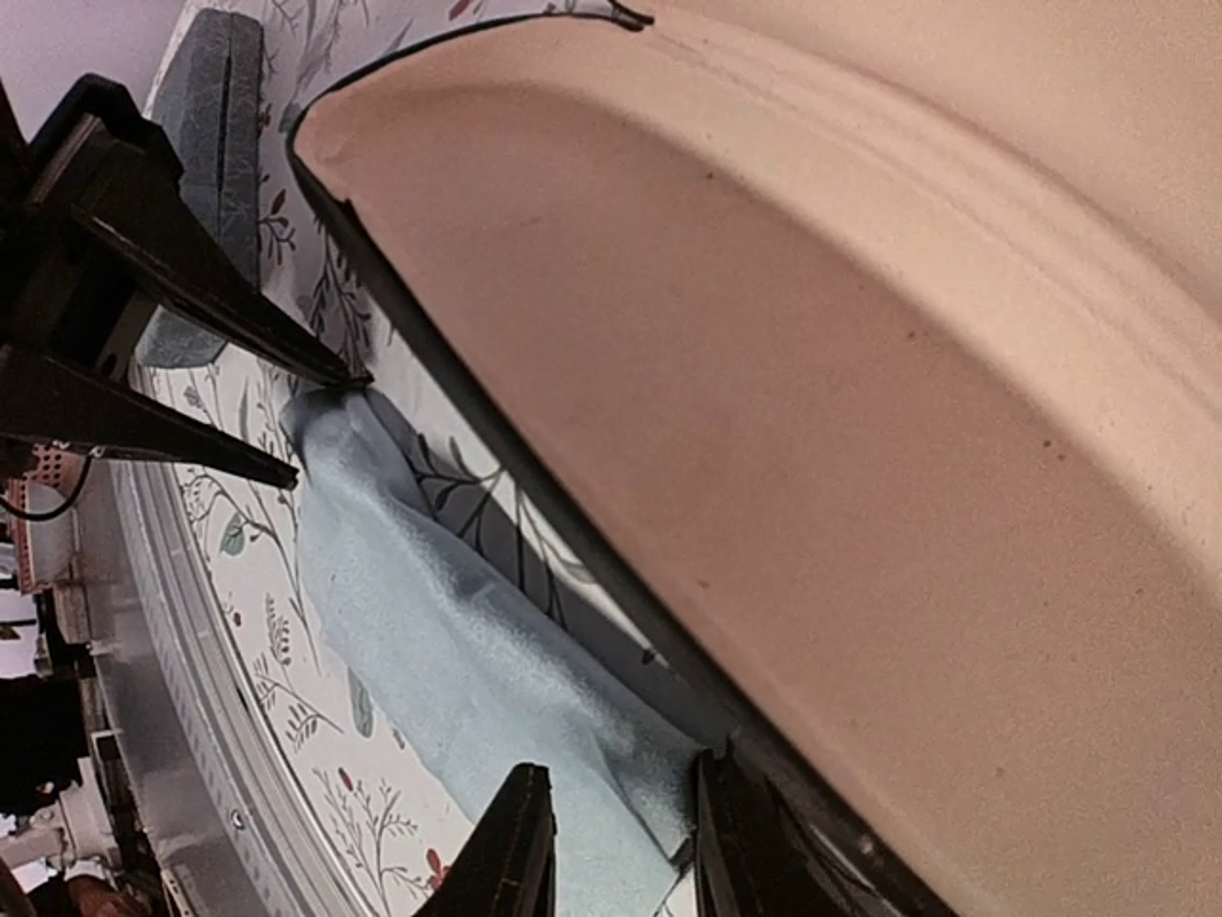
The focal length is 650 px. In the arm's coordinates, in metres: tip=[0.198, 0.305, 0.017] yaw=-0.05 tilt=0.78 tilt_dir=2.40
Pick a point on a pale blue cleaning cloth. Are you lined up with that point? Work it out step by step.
Pale blue cleaning cloth: pixel (482, 682)
Where the gripper would land if lowered vertically: (643, 776)
Error right in the image ≈ -0.038 m
Error up in the image ≈ 0.008 m
Image right, in the arm's axes = (cos(yaw), sin(yaw)) = (cos(-0.05), sin(-0.05)) = (0.999, -0.050)
Image up, in the arm's axes = (-sin(yaw), cos(yaw)) = (0.050, 0.999)
Move = error right * image right + error up * image up = -0.038 * (0.999, -0.050) + 0.008 * (0.050, 0.999) = (-0.038, 0.010) m
Goal = tip + move = (0.198, 0.305) + (-0.038, 0.010) = (0.160, 0.315) m
Distance to move = sqrt((-0.038)^2 + 0.010^2) = 0.039 m
Lined up (within 0.02 m)? 0.039 >= 0.02, so no
